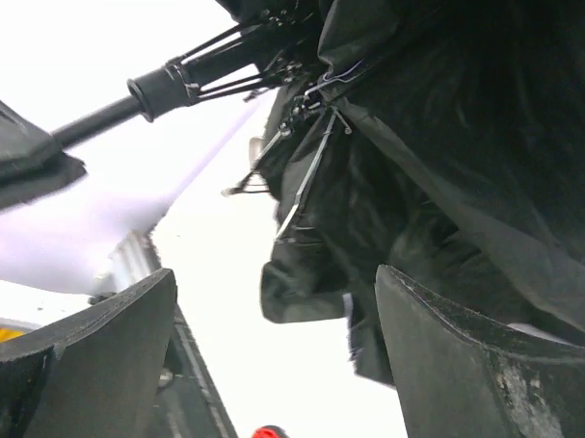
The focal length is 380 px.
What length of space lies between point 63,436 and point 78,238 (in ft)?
2.833

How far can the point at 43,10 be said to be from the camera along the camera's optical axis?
1.916 ft

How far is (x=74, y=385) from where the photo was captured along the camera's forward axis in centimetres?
7.4

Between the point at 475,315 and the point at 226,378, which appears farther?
the point at 226,378

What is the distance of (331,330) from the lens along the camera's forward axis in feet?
1.656

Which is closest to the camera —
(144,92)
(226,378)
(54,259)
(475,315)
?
(475,315)

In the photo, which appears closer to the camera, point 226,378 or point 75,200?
point 226,378

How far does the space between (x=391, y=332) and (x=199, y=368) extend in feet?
1.804

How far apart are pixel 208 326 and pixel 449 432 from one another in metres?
0.590

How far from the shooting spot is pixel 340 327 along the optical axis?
49.8cm

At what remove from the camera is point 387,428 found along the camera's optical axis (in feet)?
1.364

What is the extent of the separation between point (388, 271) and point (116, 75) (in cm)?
71.3

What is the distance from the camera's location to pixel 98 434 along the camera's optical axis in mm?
83

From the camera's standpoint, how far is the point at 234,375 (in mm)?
555

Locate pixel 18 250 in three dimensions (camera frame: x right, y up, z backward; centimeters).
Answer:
(-56.4, -6.6, -76.7)

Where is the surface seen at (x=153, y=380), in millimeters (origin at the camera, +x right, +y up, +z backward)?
(-43, -51, -116)

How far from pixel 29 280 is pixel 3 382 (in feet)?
3.064

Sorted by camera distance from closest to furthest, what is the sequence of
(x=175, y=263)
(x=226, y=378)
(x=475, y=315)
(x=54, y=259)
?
(x=475, y=315) → (x=226, y=378) → (x=175, y=263) → (x=54, y=259)

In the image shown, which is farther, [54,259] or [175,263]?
[54,259]

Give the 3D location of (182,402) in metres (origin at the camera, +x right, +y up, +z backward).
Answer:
(-0.172, -0.288, -0.583)

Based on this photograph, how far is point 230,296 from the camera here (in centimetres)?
62.7

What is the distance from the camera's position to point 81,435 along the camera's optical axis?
77 mm

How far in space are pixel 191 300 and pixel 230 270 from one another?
0.096m
